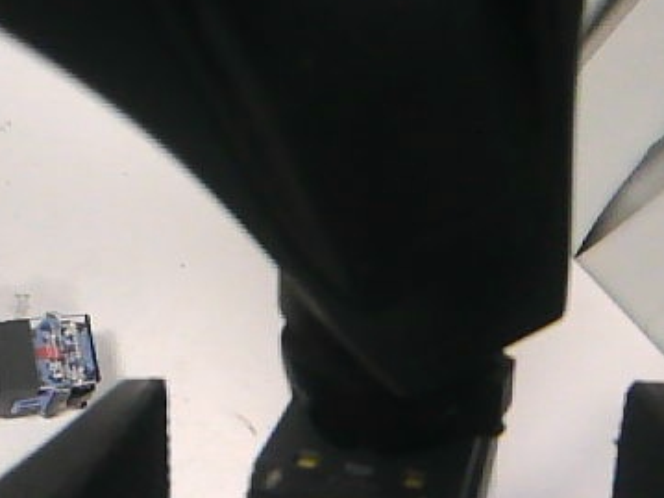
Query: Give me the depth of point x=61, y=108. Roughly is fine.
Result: About 49cm from the camera.
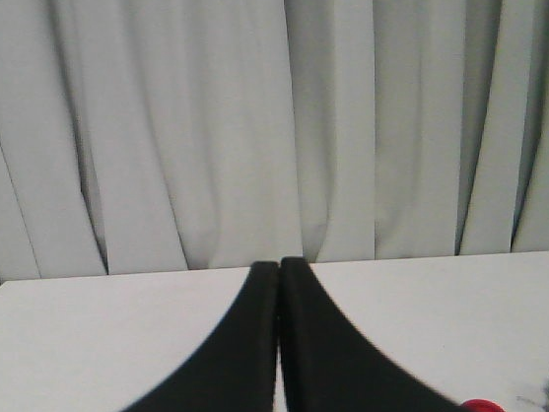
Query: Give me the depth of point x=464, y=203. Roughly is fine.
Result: About 68cm from the camera.
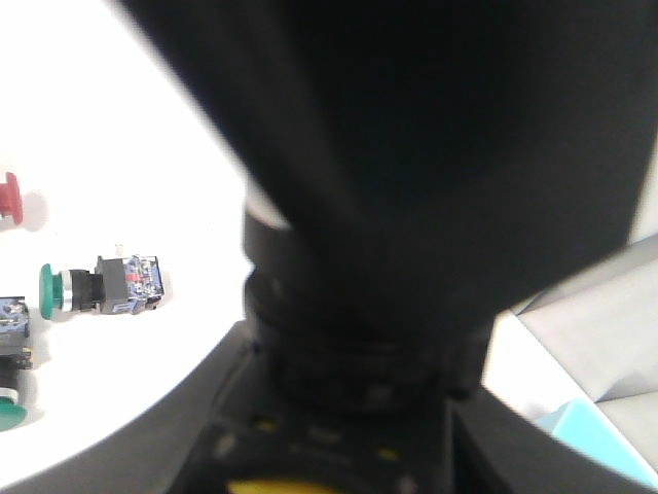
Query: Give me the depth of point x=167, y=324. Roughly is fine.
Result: About 39cm from the camera.
